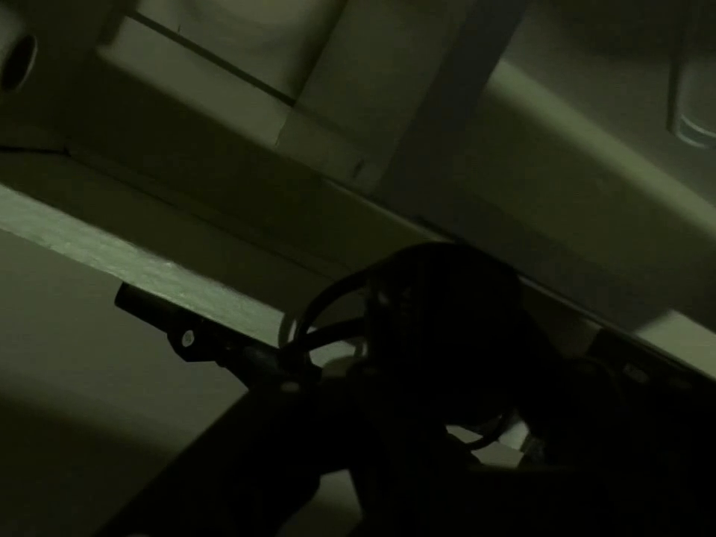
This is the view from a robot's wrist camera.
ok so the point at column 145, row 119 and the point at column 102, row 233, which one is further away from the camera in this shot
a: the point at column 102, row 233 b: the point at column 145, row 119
b
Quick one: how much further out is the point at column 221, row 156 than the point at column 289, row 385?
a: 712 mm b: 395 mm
b
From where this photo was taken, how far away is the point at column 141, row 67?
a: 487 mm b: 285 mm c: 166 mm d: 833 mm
a
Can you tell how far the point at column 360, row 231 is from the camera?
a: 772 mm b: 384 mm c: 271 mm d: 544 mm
d
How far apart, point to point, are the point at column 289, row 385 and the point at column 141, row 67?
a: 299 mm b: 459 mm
b
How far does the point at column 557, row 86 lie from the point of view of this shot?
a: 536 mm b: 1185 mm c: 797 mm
a
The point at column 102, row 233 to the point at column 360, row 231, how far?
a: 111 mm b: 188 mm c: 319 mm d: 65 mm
c
